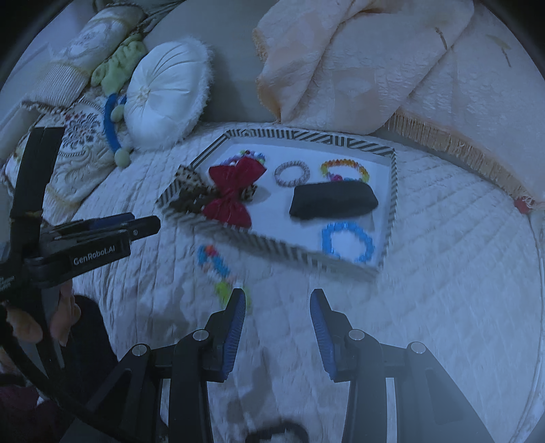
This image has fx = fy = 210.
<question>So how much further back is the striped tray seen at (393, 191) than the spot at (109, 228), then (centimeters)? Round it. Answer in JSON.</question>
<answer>{"answer_cm": 11}</answer>
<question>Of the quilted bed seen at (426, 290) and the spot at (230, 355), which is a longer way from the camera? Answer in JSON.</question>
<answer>{"answer": "quilted bed seen at (426, 290)"}</answer>
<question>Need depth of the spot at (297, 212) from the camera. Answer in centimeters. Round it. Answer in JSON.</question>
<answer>{"answer_cm": 25}</answer>
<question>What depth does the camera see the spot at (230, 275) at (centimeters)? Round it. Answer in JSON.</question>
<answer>{"answer_cm": 24}</answer>
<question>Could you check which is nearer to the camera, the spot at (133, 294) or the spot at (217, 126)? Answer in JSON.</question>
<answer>{"answer": "spot at (133, 294)"}</answer>
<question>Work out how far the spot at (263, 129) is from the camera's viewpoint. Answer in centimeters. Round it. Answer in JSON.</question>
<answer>{"answer_cm": 36}</answer>
